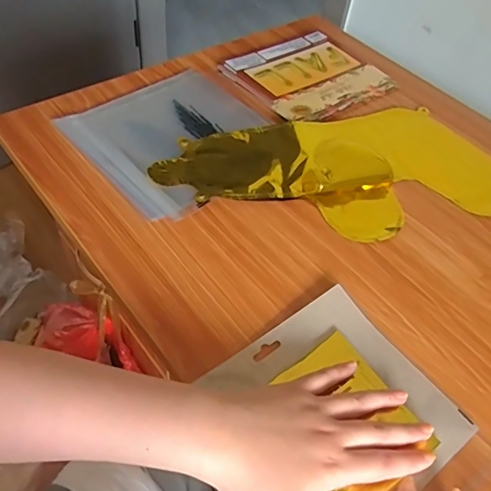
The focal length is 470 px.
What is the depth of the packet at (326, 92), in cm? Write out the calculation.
Edge pixels: (280, 116), (387, 75)
True size ~ 15.6 cm
Size in the image = sqrt((387 - 280)**2 + (116 - 75)**2) = 115 px
Depth = focal length * true size / size in the image = 470 * 15.6 / 115 = 63.8 cm
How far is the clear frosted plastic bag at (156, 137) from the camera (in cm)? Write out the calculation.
Edge pixels: (95, 106), (195, 207)
True size ~ 17.0 cm
Size in the image = sqrt((195 - 95)**2 + (207 - 106)**2) = 142 px
Depth = focal length * true size / size in the image = 470 * 17.0 / 142 = 56.3 cm
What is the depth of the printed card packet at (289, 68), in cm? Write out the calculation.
Edge pixels: (220, 69), (360, 64)
True size ~ 20.2 cm
Size in the image = sqrt((360 - 220)**2 + (69 - 64)**2) = 140 px
Depth = focal length * true size / size in the image = 470 * 20.2 / 140 = 67.8 cm
